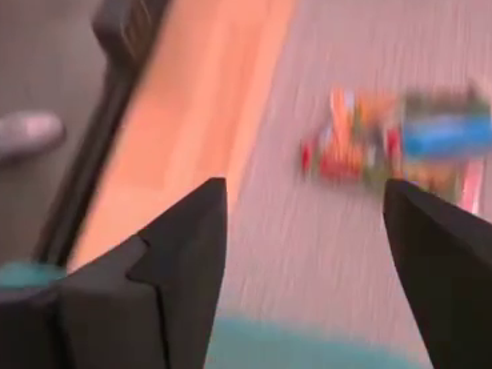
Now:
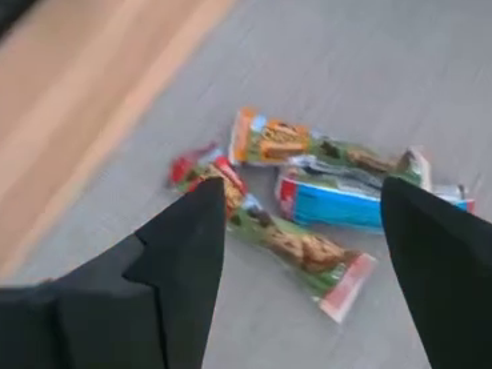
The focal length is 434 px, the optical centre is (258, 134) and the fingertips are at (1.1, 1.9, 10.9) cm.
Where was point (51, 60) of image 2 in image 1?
[172, 112]
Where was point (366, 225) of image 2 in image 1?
[464, 145]
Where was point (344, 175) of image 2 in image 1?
[432, 112]
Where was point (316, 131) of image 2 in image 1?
[393, 89]
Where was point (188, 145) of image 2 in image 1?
[303, 133]
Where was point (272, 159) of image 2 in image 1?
[372, 118]
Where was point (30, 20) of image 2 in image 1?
[142, 91]
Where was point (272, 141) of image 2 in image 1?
[365, 106]
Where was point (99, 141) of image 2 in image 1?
[235, 153]
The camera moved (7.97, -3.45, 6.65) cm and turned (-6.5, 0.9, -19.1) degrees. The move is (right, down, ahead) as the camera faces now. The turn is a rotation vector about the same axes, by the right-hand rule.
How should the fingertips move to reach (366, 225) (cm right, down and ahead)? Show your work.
In image 1: (464, 145)
Lens distortion: small
With the camera's turn undone = (464, 145) rotated by (6.5, -0.9, 19.1) degrees = (448, 162)
Parallax in x = 448 − 366 = 82 px
Pixels from centre = 448 − 258 = 190 px
Depth = (focal length × move right − pixels from centre × move ahead) ÷ parallax = (434 × 7.97 − 190 × 6.65) ÷ 82 = (3458.98 − 1263.5) ÷ 82 = 2195.48 ÷ 82 = 26.8 cm
Right of the camera = (x − centre x) × depth ÷ focal length = (366 − 258) × 26.8 ÷ 434 = 6.7 cm
Down from the camera = (y − centre y) × depth ÷ focal length = (225 − 134) × 26.8 ÷ 434 = 5.6 cm
Offset = (right, down, depth) − fingertips = (6.7, 5.6, 26.8) − (1.1, 1.9, 10.9) = (5.6, 3.7, 15.9) cm
Between the fingers? no
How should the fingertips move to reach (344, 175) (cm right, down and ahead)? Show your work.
In image 1: (432, 112)
Lens distortion: small
With the camera's turn undone = (432, 112) rotated by (6.5, -0.9, 19.1) degrees = (431, 121)
Parallax in x = 431 − 344 = 87 px
Pixels from centre = 431 − 258 = 173 px
Depth = (focal length × move right − pixels from centre × move ahead) ÷ parallax = (434 × 7.97 − 173 × 6.65) ÷ 87 = (3458.98 − 1150.45) ÷ 87 = 2308.53 ÷ 87 = 26.5 cm
Right of the camera = (x − centre x) × depth ÷ focal length = (344 − 258) × 26.5 ÷ 434 = 5.3 cm
Down from the camera = (y − centre y) × depth ÷ focal length = (175 − 134) × 26.5 ÷ 434 = 2.5 cm
Offset = (right, down, depth) − fingertips = (5.3, 2.5, 26.5) − (1.1, 1.9, 10.9) = (4.2, 0.6, 15.6) cm
Between the fingers? no
